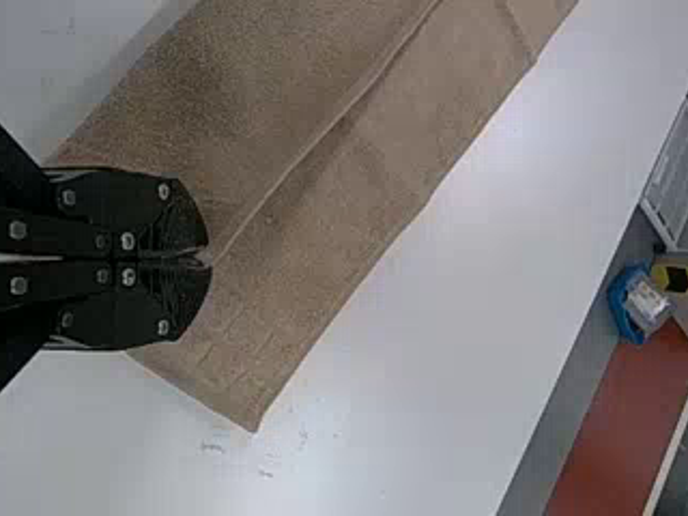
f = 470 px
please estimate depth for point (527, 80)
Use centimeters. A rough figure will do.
About 44 cm.
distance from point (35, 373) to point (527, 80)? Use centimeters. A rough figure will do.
About 45 cm.
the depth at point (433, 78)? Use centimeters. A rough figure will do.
About 37 cm.
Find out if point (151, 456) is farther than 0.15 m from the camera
Yes.
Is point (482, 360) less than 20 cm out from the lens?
No.
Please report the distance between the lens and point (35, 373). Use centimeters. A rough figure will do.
About 26 cm.
